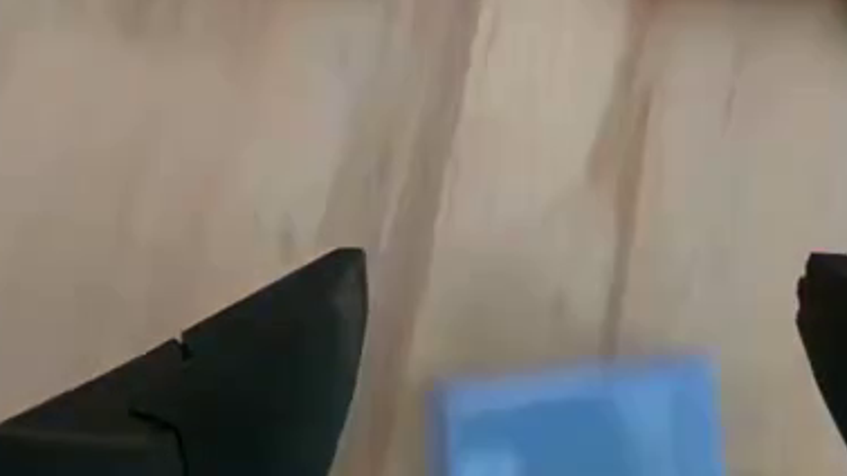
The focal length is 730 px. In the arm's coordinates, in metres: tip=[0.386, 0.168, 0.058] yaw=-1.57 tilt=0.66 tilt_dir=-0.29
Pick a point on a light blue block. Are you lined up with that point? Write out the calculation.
Light blue block: at (578, 452)
Where the gripper would land if lowered straight down: (500, 303)
Offset right in the image ≈ 0.010 m
Offset up in the image ≈ -0.029 m
Image right, in the arm's axes = (cos(yaw), sin(yaw)) = (cos(-1.57), sin(-1.57)) = (0.001, -1.000)
Image up, in the arm's axes = (-sin(yaw), cos(yaw)) = (1.000, 0.001)
Move = offset right × image right + offset up × image up = 0.010 × (0.001, -1.000) + (-0.029) × (1.000, 0.001) = (-0.029, -0.010) m
Target = tip + move = (0.386, 0.168) + (-0.029, -0.010) = (0.357, 0.158) m
Distance to move = √((-0.029)² + (-0.010)²) = 0.031 m
Lined up (within 0.02 m)? 0.031 ≥ 0.02, so no
